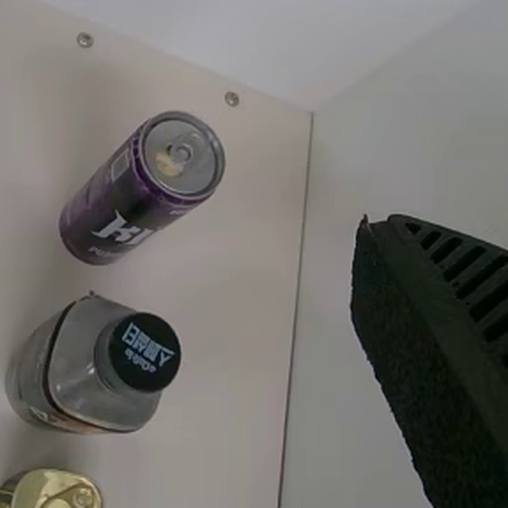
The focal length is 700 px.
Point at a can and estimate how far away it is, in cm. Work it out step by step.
Location: (130, 195)
Edges: (108, 159), (171, 221)
Apparent size = sqrt((171 - 108)^2 + (221 - 159)^2) = 88 px
True size ≈ 5.3 cm
Distance from the camera = focal length * true size / apparent size = 700 * 5.3 / 88 = 42.2 cm
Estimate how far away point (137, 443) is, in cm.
48.4
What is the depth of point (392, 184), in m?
0.511
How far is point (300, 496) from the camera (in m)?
0.498
